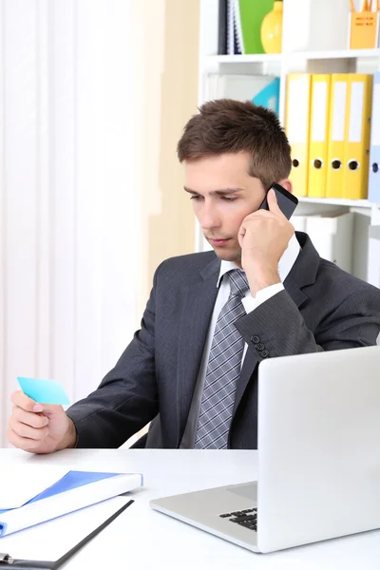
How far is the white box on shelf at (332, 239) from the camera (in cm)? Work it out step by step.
Opposite edges: (348, 212), (348, 272)
True size ~ 19.6 cm
Size in pixels = 272 - 212 = 60 px
Focal length ~ 1400 px
Distance from the camera = focal length * true size / size in pixels = 1400 * 19.6 / 60 = 457.3 cm
